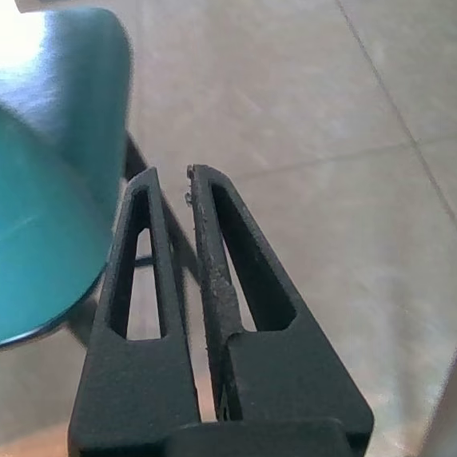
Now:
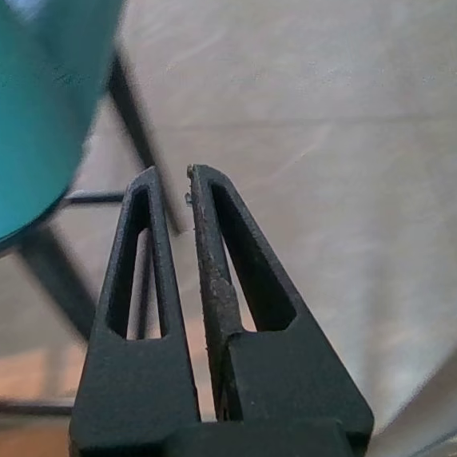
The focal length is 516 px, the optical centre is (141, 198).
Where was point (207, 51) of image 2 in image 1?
[208, 111]
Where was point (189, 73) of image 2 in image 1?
[195, 134]
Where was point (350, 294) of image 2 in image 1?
[376, 320]
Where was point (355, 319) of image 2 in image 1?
[384, 344]
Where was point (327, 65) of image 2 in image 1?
[320, 108]
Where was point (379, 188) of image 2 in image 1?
[388, 216]
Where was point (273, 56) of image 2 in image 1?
[270, 106]
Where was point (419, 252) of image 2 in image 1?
[435, 271]
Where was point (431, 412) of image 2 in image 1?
[450, 419]
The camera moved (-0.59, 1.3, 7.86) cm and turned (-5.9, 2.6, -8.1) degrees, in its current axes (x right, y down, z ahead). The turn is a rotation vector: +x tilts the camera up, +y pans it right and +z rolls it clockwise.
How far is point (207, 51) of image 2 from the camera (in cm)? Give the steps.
Same point in image 1: (208, 111)
Lens distortion: small
With the camera's turn undone = (208, 111) rotated by (5.9, -2.6, 8.1) degrees = (201, 65)
Disparity in y = 65 − 51 = 14 px
Pixels from centre = 65 − 198 = -133 px
Depth = (focal length × move down − pixels from centre × move ahead) / disparity = (516 × 1.3 − (-133) × 7.86) / 14 = (670.8 − (-1045.38)) / 14 = 1716.18 / 14 = 122.6 cm
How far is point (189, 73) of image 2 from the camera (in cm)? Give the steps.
Same point in image 1: (195, 134)
Lens distortion: small
With the camera's turn undone = (195, 134) rotated by (5.9, -2.6, 8.1) degrees = (185, 86)
Disparity in y = 86 − 73 = 13 px
Pixels from centre = 86 − 198 = -112 px
Depth = (focal length × move down − pixels from centre × move ahead) / disparity = (516 × 1.3 − (-112) × 7.86) / 13 = (670.8 − (-880.32)) / 13 = 1551.12 / 13 = 119.3 cm
